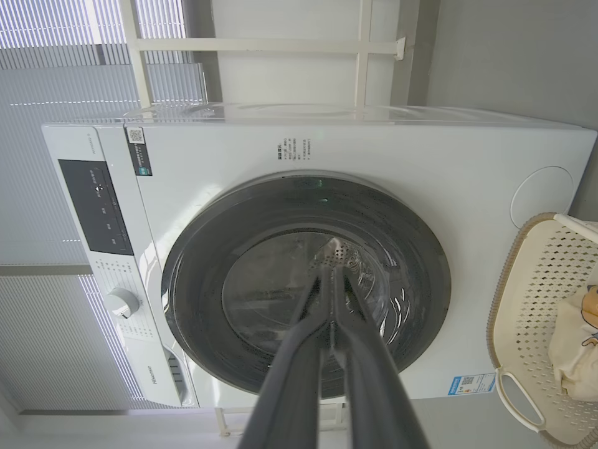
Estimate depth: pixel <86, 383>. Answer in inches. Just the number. 77.8
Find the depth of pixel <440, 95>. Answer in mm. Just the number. 971
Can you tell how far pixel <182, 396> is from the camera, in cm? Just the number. 65.2
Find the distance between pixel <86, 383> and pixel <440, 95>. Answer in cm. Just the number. 246.7
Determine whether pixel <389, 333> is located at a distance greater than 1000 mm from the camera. No
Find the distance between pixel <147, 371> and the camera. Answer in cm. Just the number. 62.6
